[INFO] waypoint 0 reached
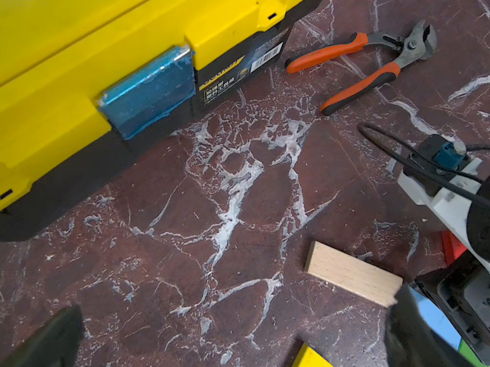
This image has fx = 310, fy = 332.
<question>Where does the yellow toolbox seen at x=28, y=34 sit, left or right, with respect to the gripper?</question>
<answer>Left</answer>
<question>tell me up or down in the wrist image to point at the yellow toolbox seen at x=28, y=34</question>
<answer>Up</answer>
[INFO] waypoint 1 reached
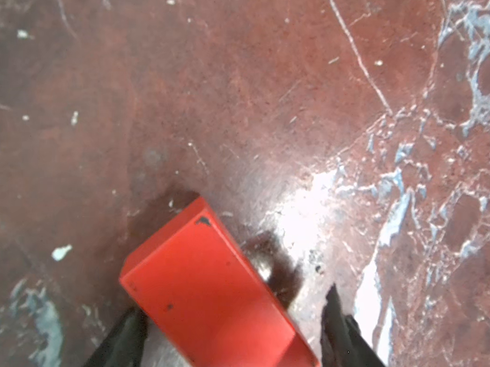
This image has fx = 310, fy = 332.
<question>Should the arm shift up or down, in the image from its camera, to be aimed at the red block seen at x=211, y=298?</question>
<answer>Up</answer>
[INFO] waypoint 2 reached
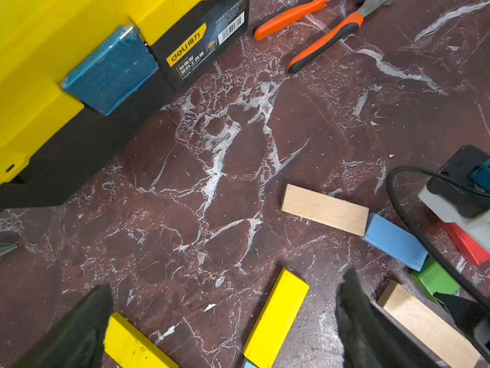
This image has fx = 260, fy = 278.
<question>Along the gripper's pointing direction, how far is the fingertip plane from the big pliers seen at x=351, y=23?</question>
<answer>11.3 inches</answer>
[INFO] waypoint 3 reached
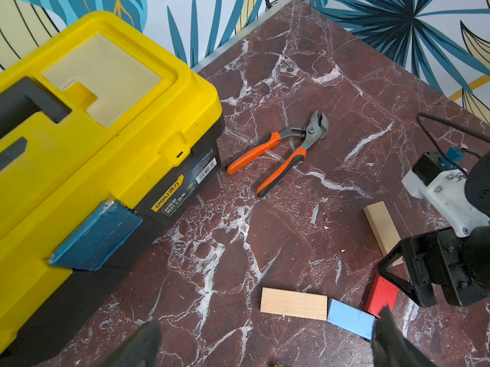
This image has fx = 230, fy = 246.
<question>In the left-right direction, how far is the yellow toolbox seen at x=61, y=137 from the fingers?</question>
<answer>Left: 6.8 inches</answer>
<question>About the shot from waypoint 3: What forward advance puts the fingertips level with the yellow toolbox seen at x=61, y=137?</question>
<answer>5.3 inches</answer>
